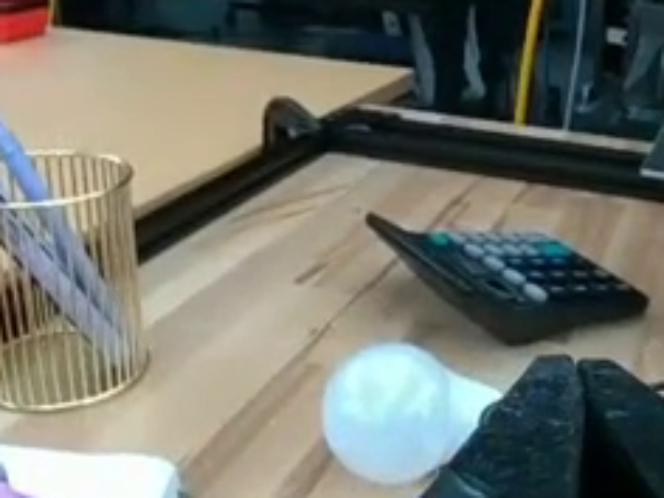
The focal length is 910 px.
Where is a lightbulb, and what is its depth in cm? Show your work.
Position in the image: (398, 406)
Opposite edges: (365, 476), (432, 355)
Apparent size = sqrt((432 - 365)^2 + (476 - 355)^2) = 138 px
Physical size: about 5.5 cm
Depth = focal length * physical size / apparent size = 910 * 5.5 / 138 = 36.3 cm
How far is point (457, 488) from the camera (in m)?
0.071
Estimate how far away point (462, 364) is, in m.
0.466
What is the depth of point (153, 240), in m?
0.576
